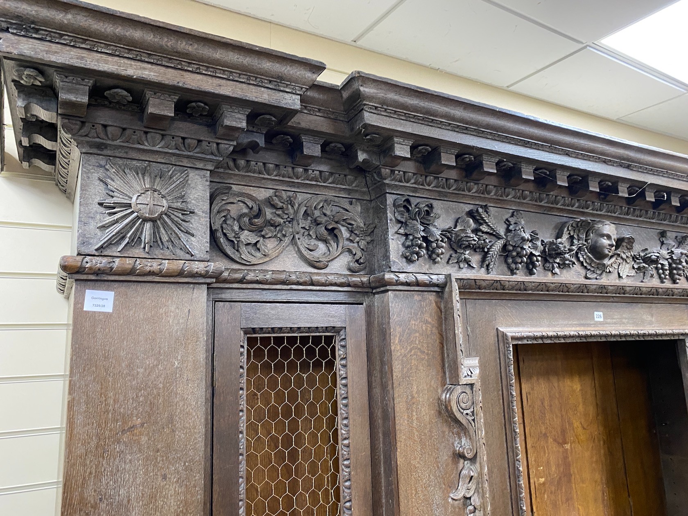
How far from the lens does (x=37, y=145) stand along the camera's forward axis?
1260 mm

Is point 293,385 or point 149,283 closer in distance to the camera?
point 149,283

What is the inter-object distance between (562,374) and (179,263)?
160cm

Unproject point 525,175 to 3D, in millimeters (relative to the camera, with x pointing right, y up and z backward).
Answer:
(574, 262, -1535)

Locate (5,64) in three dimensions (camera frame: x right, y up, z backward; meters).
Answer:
(-0.65, 0.37, -0.93)

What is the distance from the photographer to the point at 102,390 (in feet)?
3.23

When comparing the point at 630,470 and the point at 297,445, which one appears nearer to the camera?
the point at 297,445

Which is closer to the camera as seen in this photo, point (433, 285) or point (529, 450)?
point (433, 285)

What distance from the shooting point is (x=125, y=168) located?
109 cm

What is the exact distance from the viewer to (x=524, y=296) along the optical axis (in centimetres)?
161

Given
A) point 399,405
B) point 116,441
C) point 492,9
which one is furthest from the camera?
point 492,9

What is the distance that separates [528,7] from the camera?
1.58 meters

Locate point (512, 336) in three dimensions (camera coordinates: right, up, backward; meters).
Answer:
(0.53, -0.25, -1.53)

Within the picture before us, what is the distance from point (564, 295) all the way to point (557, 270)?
0.09m

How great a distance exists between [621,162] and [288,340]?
1289 millimetres

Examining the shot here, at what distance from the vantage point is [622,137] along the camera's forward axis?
2451 mm

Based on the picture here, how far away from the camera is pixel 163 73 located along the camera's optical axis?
1.00m

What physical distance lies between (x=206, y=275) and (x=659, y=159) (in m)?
1.65

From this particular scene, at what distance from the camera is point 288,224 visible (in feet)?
4.32

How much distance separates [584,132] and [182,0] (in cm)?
134

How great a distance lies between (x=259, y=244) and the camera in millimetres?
1261

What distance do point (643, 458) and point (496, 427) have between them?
1.11 metres

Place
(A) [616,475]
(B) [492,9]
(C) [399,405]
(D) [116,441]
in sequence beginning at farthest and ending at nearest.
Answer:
(A) [616,475] > (B) [492,9] > (C) [399,405] > (D) [116,441]
